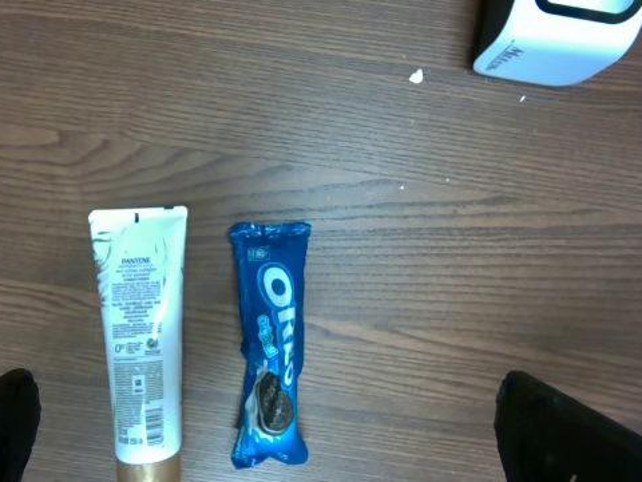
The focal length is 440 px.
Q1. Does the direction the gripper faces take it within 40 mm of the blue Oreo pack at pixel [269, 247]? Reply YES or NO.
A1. NO.

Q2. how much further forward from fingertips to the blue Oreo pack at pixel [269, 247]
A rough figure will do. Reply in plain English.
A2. That'd be 223 mm.

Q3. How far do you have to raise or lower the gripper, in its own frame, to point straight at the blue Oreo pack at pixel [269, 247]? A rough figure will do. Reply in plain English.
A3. It's 75 mm down.

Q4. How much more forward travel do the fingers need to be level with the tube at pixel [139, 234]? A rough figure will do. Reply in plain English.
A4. 236 mm from the fingertips.

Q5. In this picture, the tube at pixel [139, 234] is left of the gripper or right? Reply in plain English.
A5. Going by the photo, left.

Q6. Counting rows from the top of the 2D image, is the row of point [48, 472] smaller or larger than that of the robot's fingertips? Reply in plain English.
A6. The row number is larger for point [48, 472].

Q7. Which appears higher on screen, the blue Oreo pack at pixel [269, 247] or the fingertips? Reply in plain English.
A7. In the photo, the blue Oreo pack at pixel [269, 247] appears higher than the fingertips.

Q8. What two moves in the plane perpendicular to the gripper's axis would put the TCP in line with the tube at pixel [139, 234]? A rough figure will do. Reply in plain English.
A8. It's 95 mm left and 71 mm down in the gripper's frame.

